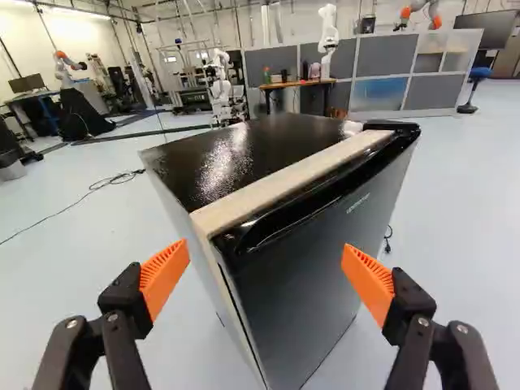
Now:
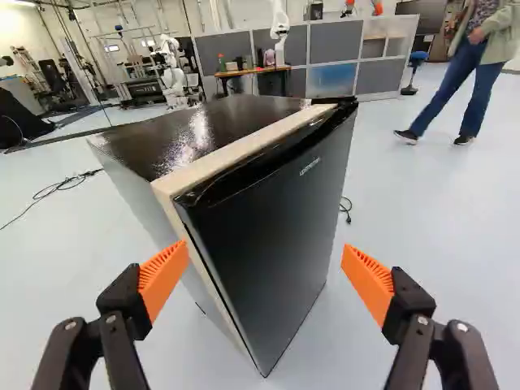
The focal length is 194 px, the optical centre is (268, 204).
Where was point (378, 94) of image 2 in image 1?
[430, 111]
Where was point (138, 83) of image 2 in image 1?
[190, 92]
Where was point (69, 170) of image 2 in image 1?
[122, 167]
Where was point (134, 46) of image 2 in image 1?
[189, 58]
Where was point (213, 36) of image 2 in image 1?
[261, 50]
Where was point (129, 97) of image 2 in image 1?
[180, 105]
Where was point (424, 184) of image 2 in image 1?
[481, 217]
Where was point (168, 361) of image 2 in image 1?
[183, 370]
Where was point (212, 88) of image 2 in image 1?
[255, 98]
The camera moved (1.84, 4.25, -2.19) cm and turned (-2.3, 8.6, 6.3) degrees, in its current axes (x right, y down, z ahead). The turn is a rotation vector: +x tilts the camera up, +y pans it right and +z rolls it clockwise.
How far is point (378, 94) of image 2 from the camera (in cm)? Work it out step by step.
In image 1: (430, 111)
Lens distortion: small
Corrected for the turn = (430, 111) rotated by (2.3, -8.6, -6.3) degrees = (378, 97)
Shift in y = 97 - 94 = 3 px, too small to triangulate
Depth by eye ≈ 346.9 cm
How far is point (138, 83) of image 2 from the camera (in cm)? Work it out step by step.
In image 1: (190, 92)
Lens distortion: small
Corrected for the turn = (190, 92) rotated by (2.3, -8.6, -6.3) degrees = (137, 83)
Shift in x = 137 - 138 = -1 px, too small to triangulate
Depth by eye ≈ 440.4 cm
